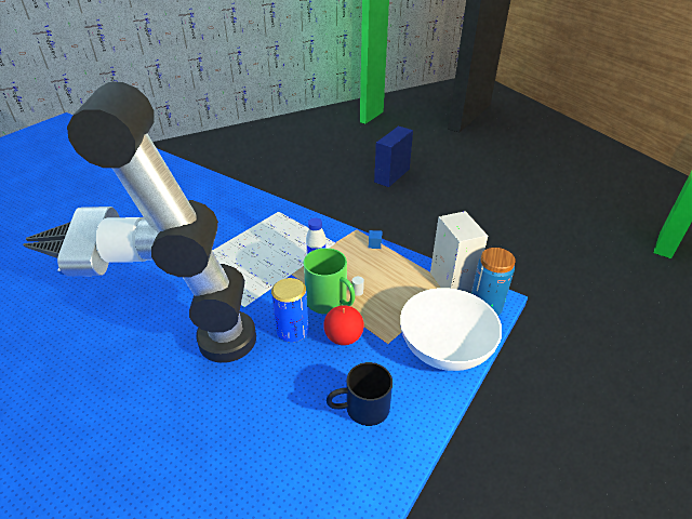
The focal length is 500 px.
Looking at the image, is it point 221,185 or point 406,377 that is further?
point 221,185

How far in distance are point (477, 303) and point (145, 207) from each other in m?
0.64

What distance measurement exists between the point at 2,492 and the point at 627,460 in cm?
181.3

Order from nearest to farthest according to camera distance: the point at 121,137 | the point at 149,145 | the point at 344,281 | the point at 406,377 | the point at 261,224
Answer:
the point at 121,137 < the point at 149,145 < the point at 406,377 < the point at 344,281 < the point at 261,224

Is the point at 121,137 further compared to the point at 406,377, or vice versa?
the point at 406,377

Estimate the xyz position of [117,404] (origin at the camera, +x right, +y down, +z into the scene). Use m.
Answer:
(-0.410, 0.261, 0.895)

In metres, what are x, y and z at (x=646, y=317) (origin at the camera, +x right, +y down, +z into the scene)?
(1.347, 0.260, 2.241)

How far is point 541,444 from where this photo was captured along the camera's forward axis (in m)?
1.77

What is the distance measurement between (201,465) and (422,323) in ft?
1.60

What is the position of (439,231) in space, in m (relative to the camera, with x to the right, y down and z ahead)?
(0.201, -0.059, 1.075)

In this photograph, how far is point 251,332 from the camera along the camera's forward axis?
0.98m

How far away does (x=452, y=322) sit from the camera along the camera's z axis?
40.63 inches

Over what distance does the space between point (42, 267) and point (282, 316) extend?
0.64 m

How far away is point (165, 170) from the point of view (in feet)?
2.44

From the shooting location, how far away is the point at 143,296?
1.11 meters

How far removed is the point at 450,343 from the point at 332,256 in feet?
0.99

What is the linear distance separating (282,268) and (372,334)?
0.944ft

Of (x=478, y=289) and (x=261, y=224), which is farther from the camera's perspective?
(x=261, y=224)

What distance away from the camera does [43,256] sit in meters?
1.21

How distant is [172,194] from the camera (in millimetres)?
752

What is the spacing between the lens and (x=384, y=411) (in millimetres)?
852

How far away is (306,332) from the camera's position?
1011 millimetres

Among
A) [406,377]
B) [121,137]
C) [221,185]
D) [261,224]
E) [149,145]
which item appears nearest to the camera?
[121,137]
